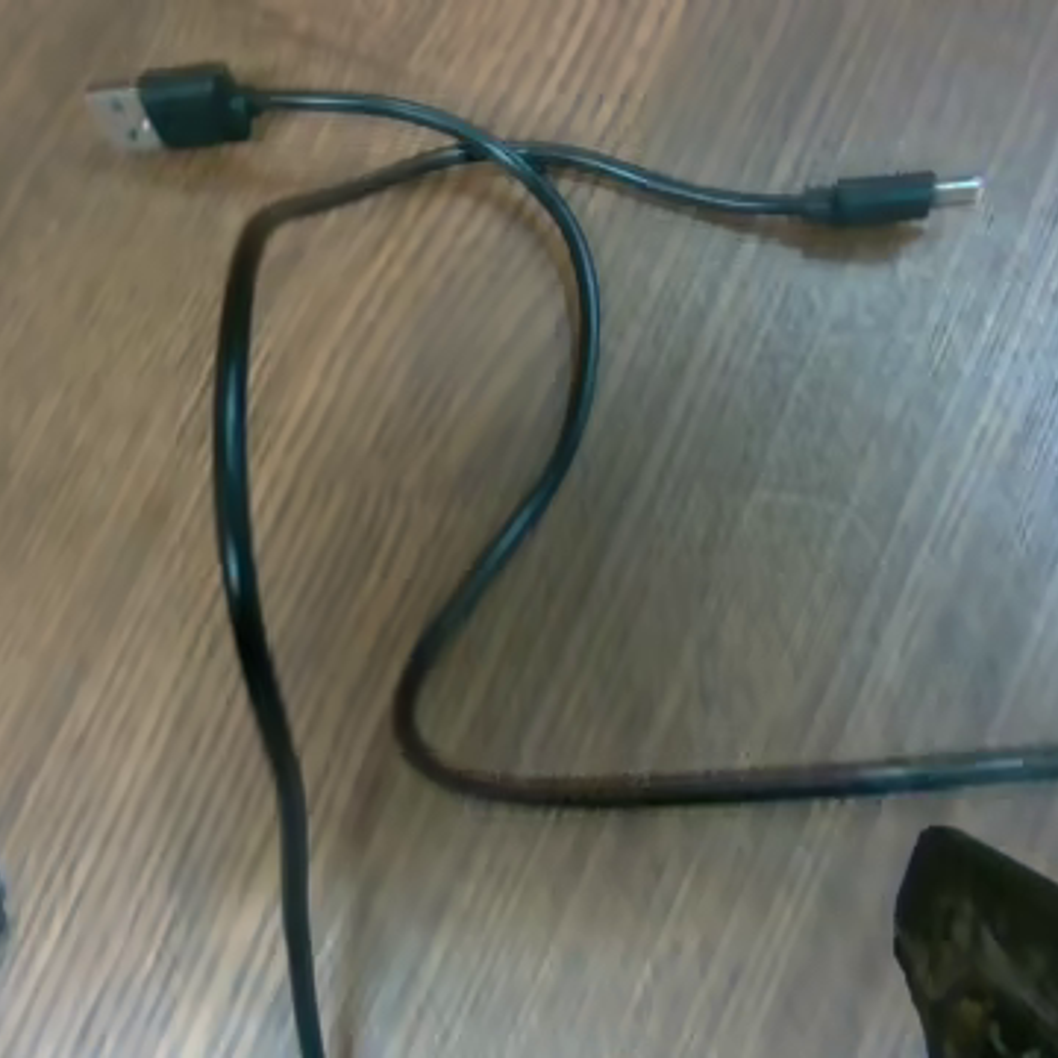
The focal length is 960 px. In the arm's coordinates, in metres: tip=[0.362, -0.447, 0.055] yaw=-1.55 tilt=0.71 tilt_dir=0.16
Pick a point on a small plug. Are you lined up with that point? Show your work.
Small plug: at (865, 201)
Going straight down, the gripper lands at: (495, 834)
Offset right in the picture ~ 0.064 m
Offset up in the picture ~ 0.108 m
Picture right, in the arm's axes = (cos(yaw), sin(yaw)) = (cos(-1.55), sin(-1.55)) = (0.021, -1.000)
Picture up, in the arm's axes = (-sin(yaw), cos(yaw)) = (1.000, 0.021)
Move = offset right * picture right + offset up * picture up = 0.064 * (0.021, -1.000) + 0.108 * (1.000, 0.021) = (0.109, -0.062) m
Goal = tip + move = (0.362, -0.447) + (0.109, -0.062) = (0.471, -0.509) m
Distance to move = sqrt(0.109**2 + (-0.062)**2) = 0.125 m
Lined up (within 0.02 m)? 0.125 >= 0.02, so no
